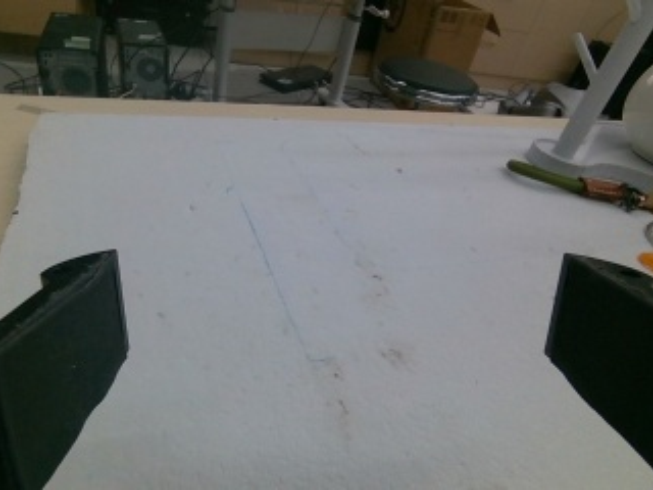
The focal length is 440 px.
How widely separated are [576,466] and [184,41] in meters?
2.767

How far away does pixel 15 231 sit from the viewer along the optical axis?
224mm

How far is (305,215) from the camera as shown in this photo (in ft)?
0.964

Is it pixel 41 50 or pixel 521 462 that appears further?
pixel 41 50

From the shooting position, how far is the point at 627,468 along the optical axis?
0.650 feet

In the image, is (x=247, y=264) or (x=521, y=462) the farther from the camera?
(x=247, y=264)

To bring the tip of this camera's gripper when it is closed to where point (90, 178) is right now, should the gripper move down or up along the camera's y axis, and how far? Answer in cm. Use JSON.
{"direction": "up", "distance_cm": 5.0}

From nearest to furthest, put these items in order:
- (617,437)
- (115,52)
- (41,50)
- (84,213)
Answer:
(617,437)
(84,213)
(41,50)
(115,52)

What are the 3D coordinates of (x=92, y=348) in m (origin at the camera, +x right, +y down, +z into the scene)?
(-0.040, 0.017, 0.072)

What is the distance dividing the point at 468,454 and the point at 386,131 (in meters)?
0.316

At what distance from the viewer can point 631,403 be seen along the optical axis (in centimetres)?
7.8

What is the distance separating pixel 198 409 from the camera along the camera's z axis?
172mm

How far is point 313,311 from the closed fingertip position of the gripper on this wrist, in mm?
118

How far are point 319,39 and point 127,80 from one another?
871mm

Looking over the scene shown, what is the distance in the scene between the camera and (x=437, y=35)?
2.149 metres

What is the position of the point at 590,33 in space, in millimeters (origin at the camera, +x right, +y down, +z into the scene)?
(1732, -1392, 3038)

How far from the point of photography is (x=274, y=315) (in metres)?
0.220

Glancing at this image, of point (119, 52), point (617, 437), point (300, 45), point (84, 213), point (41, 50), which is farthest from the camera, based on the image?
point (300, 45)

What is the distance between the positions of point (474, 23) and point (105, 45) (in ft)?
5.455

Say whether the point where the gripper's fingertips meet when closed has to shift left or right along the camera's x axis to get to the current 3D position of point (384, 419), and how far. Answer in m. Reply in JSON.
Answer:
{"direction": "right", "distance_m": 0.024}

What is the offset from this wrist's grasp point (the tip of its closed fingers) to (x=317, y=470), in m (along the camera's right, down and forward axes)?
(-0.004, 0.077, 0.051)

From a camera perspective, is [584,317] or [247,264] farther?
[247,264]

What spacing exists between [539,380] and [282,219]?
16.8 centimetres

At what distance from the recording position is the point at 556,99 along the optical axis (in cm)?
225.6

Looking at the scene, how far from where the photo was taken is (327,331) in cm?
22.0

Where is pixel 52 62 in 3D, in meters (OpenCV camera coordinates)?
(-0.794, -0.529, 1.214)

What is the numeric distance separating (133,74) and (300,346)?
5.040 feet
